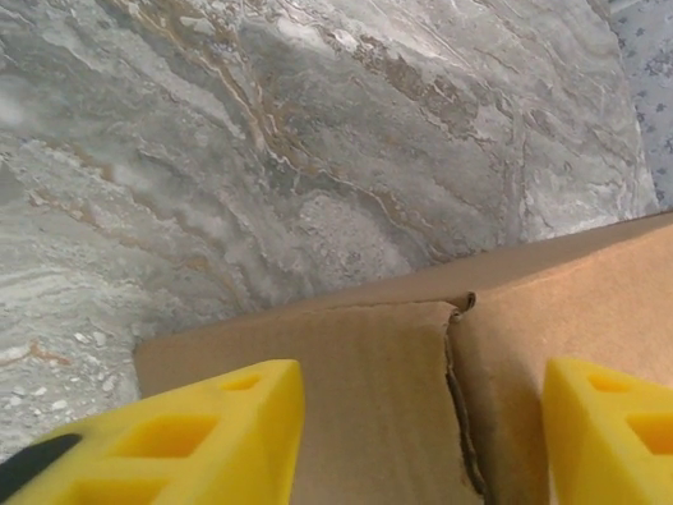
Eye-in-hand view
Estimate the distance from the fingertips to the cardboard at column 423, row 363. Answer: About 0.008m.
